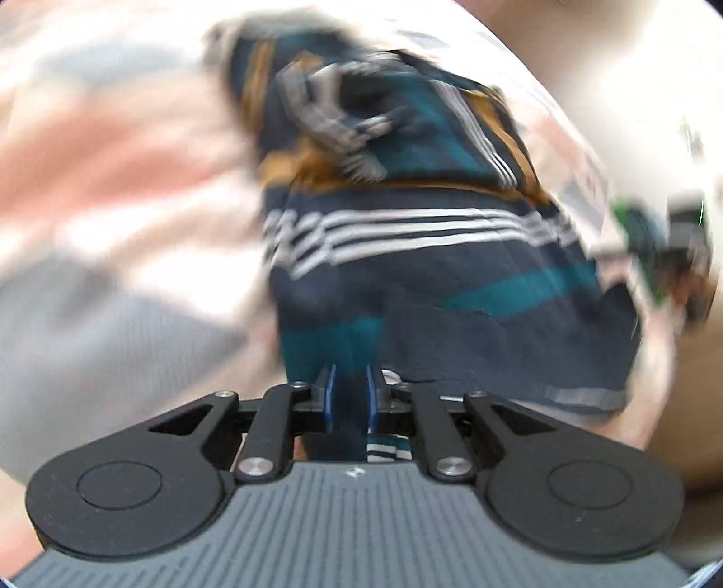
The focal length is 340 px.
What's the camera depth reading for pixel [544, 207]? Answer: Depth: 0.386 meters.
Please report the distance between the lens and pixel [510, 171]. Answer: Around 0.358 meters.
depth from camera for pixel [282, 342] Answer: Looks like 0.168 meters.
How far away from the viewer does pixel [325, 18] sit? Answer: I'd say 0.383 meters.
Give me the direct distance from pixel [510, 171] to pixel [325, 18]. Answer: It's about 0.350 meters.
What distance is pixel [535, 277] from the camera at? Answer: 0.287 meters, roughly.
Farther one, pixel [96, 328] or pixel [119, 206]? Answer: Pixel [119, 206] is the more distant one.
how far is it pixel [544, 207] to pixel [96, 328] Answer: That's roughly 0.470 meters.
